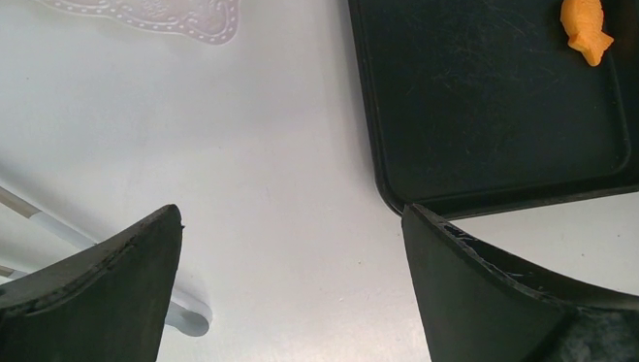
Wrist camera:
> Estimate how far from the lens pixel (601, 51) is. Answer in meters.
approx. 0.35 meters
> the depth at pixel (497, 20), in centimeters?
approx. 35 centimeters
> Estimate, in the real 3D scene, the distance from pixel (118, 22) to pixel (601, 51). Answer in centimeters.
approx. 40 centimeters
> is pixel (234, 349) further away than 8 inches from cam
yes
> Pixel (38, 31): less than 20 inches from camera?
yes
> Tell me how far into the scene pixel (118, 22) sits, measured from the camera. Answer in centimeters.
approx. 31 centimeters
